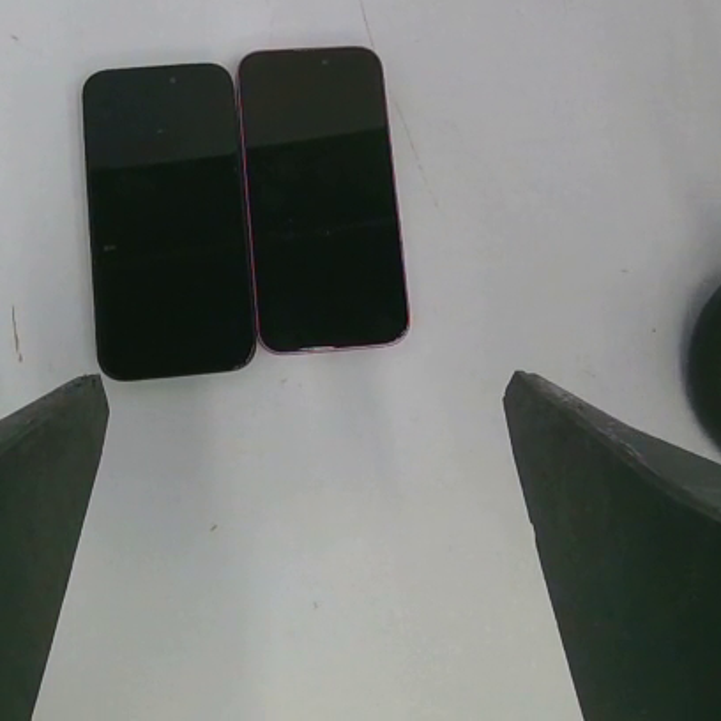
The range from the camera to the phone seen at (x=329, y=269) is 33.0 cm.
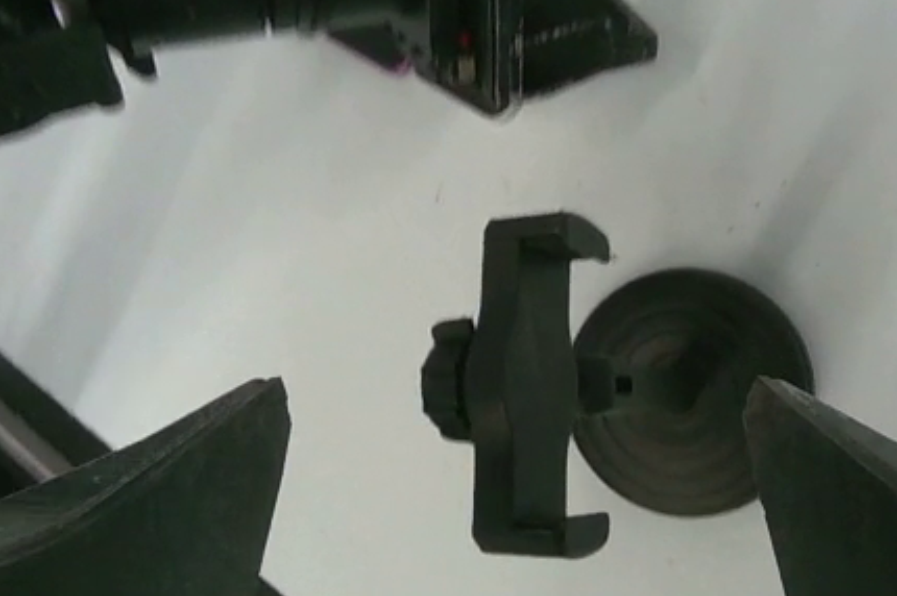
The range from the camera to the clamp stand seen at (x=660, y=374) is 37.2 cm.
